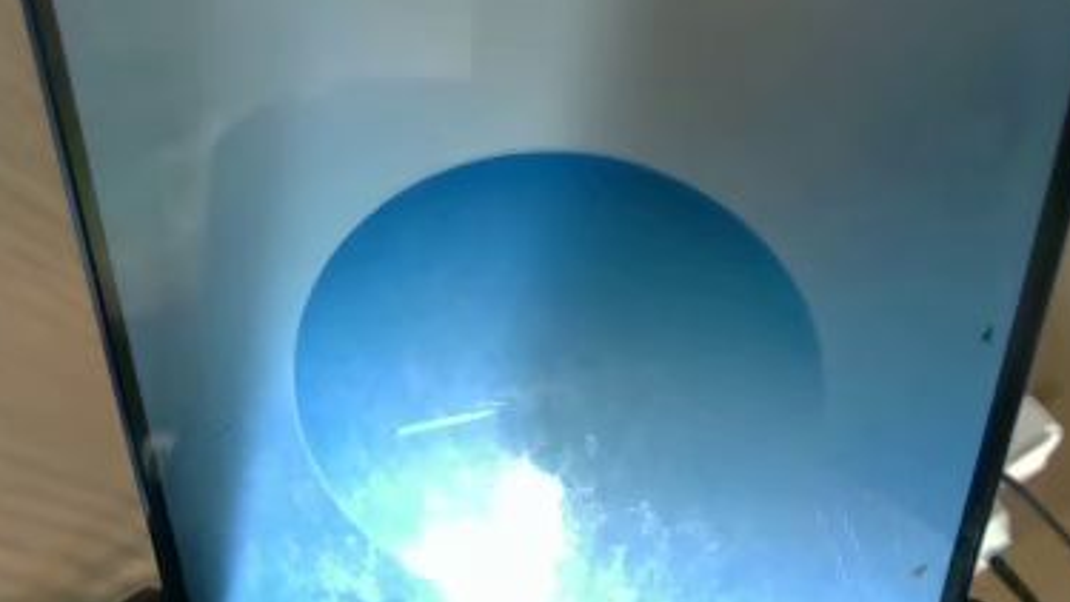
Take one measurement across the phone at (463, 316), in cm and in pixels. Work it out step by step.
Actual size ≈ 7.5 cm
Edge pixels: (101, 316), (1040, 316)
Apparent size = 1040 − 101 = 939 px
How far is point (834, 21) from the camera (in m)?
0.063
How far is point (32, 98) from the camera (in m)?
0.150
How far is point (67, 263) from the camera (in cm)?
17.6
